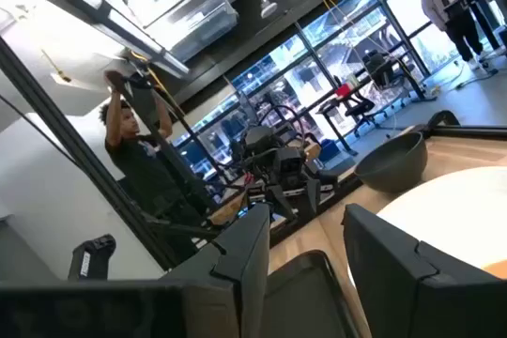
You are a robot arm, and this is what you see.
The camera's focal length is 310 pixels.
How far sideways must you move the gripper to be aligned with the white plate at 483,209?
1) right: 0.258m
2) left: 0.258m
1
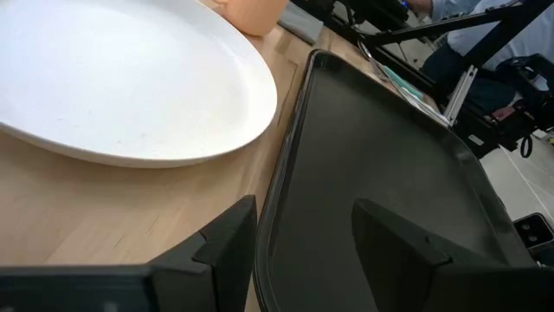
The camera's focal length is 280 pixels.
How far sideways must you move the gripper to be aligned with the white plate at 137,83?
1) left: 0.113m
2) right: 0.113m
1
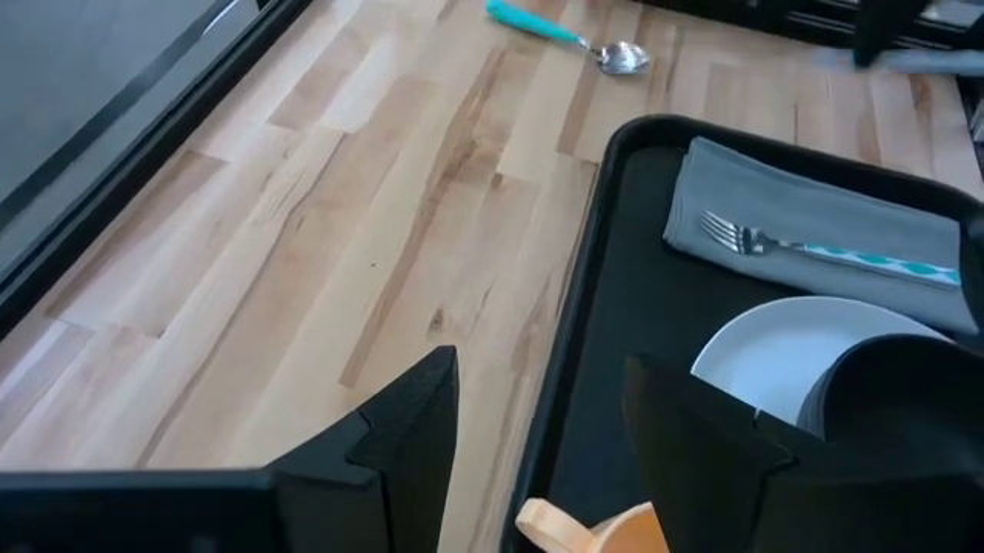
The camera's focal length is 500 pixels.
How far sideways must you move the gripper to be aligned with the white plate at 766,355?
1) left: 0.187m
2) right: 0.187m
2
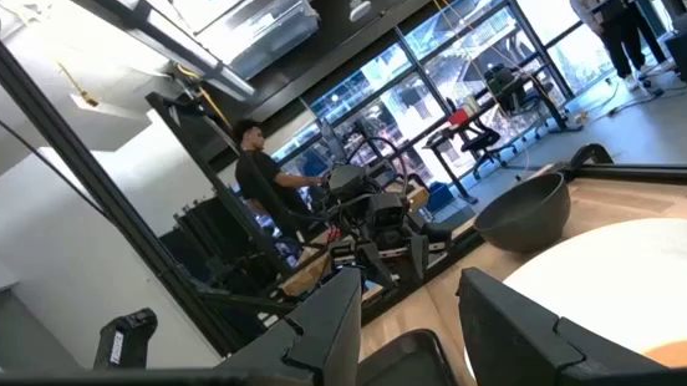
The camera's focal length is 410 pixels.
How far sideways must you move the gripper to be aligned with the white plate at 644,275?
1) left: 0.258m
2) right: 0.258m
2
